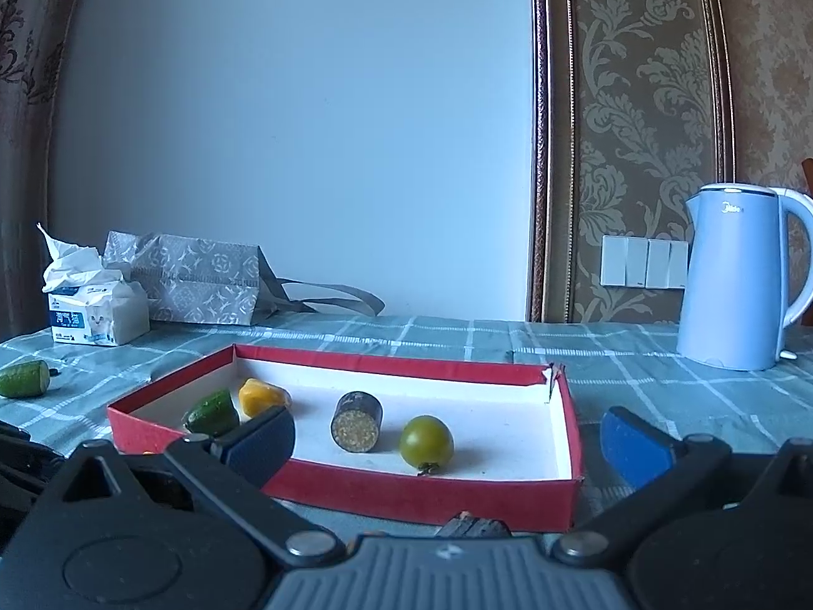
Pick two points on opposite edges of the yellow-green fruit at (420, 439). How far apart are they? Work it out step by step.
Real span ~ 3.5 cm
Opposite edges: (404, 429), (450, 459)
Span in the image = sqrt((450 - 404)**2 + (459 - 429)**2) = 55 px
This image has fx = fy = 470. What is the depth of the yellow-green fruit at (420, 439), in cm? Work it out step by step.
Distance = focal length * real span / span in the image = 470 * 3.5 / 55 = 29.9 cm
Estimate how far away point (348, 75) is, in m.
0.82
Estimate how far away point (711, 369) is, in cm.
50.2
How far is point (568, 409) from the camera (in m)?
0.31
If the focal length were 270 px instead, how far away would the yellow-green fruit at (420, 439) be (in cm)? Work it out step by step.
Distance = focal length * real span / span in the image = 270 * 3.5 / 55 = 17.2 cm
